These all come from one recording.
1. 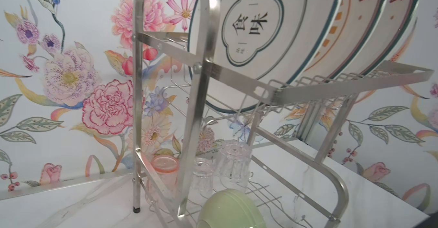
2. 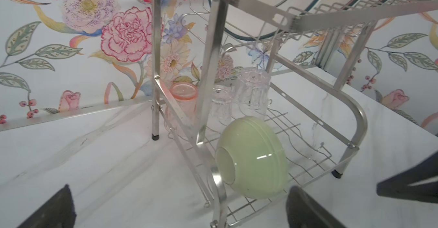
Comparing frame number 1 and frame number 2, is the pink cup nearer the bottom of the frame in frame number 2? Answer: No
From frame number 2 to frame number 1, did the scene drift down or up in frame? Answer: Down
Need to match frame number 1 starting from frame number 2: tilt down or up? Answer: Up
